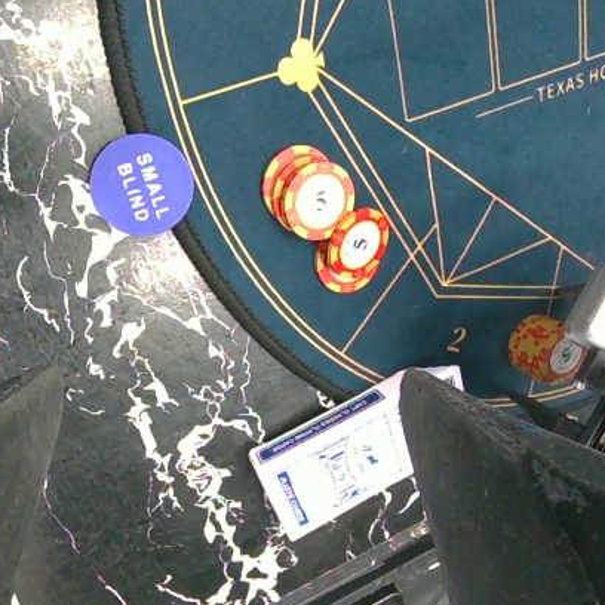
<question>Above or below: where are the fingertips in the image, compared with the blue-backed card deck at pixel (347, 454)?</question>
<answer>The fingertips appear above the blue-backed card deck at pixel (347, 454) in the image.</answer>
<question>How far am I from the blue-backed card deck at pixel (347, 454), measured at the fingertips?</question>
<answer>222 mm from the fingertips.</answer>
